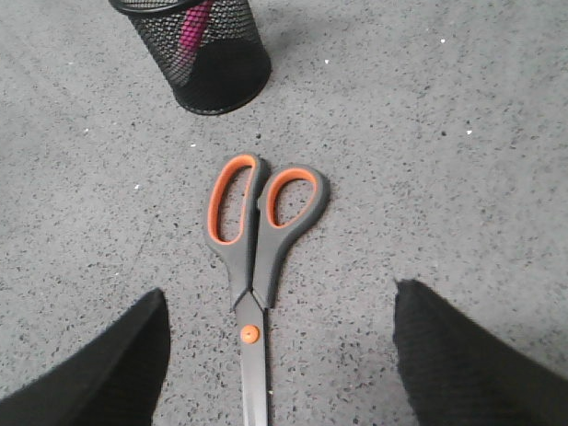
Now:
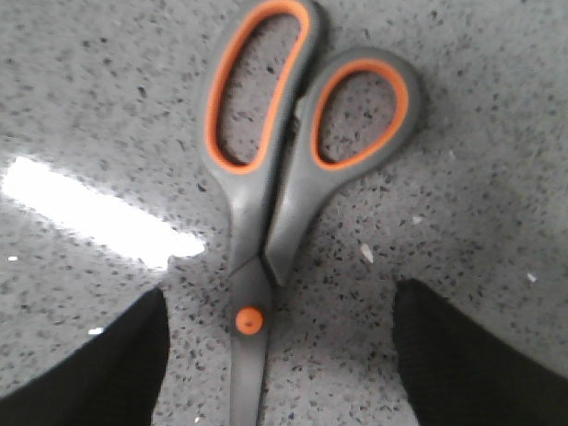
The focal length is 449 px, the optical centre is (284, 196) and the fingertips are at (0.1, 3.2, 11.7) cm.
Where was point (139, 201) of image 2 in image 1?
[177, 283]
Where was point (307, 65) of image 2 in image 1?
[260, 183]
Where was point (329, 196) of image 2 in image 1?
[287, 246]
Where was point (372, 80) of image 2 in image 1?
[300, 183]
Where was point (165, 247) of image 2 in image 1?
[193, 307]
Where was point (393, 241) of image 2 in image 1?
[336, 265]
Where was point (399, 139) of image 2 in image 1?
[322, 205]
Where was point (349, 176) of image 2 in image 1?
[295, 227]
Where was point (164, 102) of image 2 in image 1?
[188, 226]
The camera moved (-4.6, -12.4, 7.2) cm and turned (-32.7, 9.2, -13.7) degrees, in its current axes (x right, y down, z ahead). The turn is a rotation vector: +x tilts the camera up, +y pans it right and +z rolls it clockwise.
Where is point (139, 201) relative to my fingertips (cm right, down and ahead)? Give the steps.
In image 1: (177, 283)
Lens distortion: small
Corrected for the turn = (177, 283) rotated by (32.7, -9.2, 13.7) degrees = (98, -27)
Parallax in y = -27 - 201 = -228 px
Pixels from centre = -27 - 196 = -223 px
Depth = (focal length * move down - pixels from centre * move ahead) / parallax = (449 * (-12.4) - (-223) * 7.2) / (-228) = (-5567.6 - (-1605.6)) / (-228) = -3962 / (-228) = 17.4 cm
Right of the camera = (x - centre x) * depth / focal length = (139 - 284) * 17.4 / 449 = -5.6 cm
Down from the camera = (y - centre y) * depth / focal length = (201 - 196) * 17.4 / 449 = 0.2 cm
Offset = (right, down, depth) - fingertips = (-5.6, 0.2, 17.4) - (0.1, 3.2, 11.7) = (-5.7, -3.0, 5.7) cm
Between the fingers? no
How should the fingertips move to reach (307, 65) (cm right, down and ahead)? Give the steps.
In image 1: (260, 183)
Lens distortion: small
Corrected for the turn = (260, 183) rotated by (32.7, -9.2, 13.7) degrees = (213, -130)
Parallax in y = -130 - 65 = -195 px
Pixels from centre = -130 - 196 = -326 px
Depth = (focal length * move down - pixels from centre * move ahead) / parallax = (449 * (-12.4) - (-326) * 7.2) / (-195) = (-5567.6 - (-2347.2)) / (-195) = -3220.4 / (-195) = 16.5 cm
Right of the camera = (x - centre x) * depth / focal length = (307 - 284) * 16.5 / 449 = 0.8 cm
Down from the camera = (y - centre y) * depth / focal length = (65 - 196) * 16.5 / 449 = -4.8 cm
Offset = (right, down, depth) - fingertips = (0.8, -4.8, 16.5) - (0.1, 3.2, 11.7) = (0.7, -8.0, 4.8) cm
Between the fingers? no
